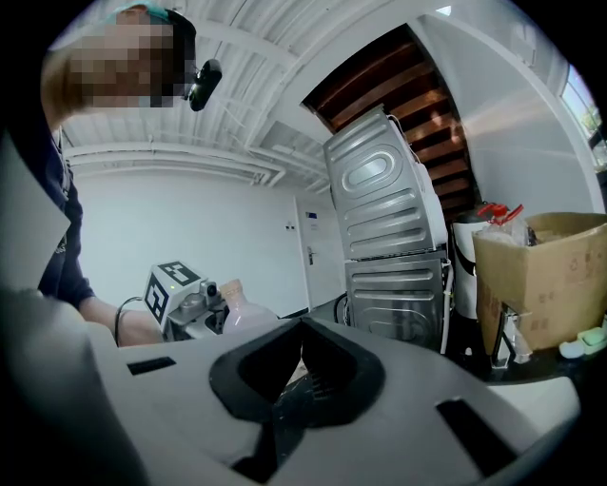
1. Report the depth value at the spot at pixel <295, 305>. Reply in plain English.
About 2.17 m.
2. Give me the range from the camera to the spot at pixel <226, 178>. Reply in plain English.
Estimated at 1.84 m.
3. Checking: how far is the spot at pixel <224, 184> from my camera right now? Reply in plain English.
Its depth is about 1.80 m.
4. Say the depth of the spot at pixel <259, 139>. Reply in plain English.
Looks like 1.42 m.
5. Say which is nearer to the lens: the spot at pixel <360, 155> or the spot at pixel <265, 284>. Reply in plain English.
It's the spot at pixel <360, 155>.
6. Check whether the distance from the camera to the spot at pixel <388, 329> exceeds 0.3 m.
Yes.
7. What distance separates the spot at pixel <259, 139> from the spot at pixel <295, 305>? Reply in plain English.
roughly 2.36 m
